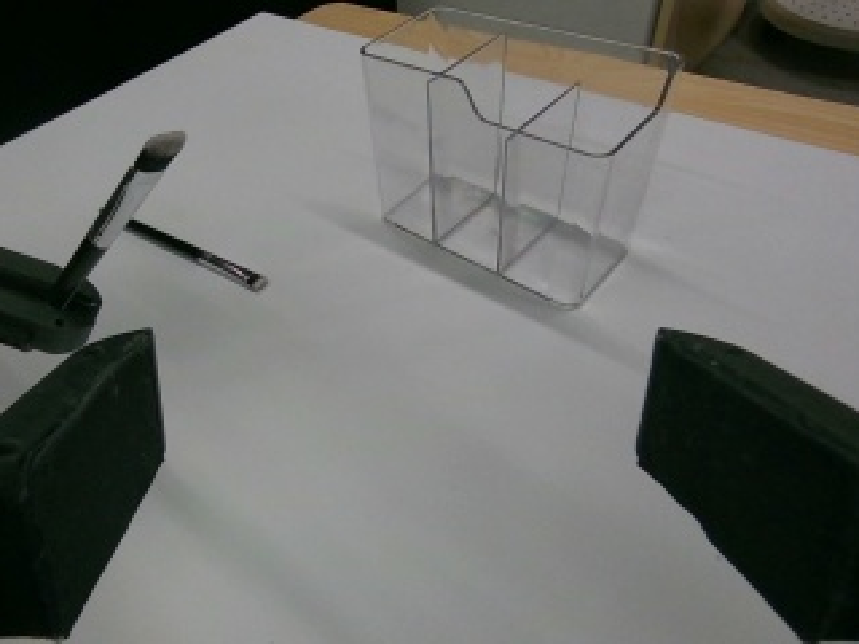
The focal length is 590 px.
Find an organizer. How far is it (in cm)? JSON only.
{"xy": [516, 105], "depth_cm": 29.4}
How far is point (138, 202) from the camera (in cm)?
15.2
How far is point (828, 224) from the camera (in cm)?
29.7
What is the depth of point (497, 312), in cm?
28.8
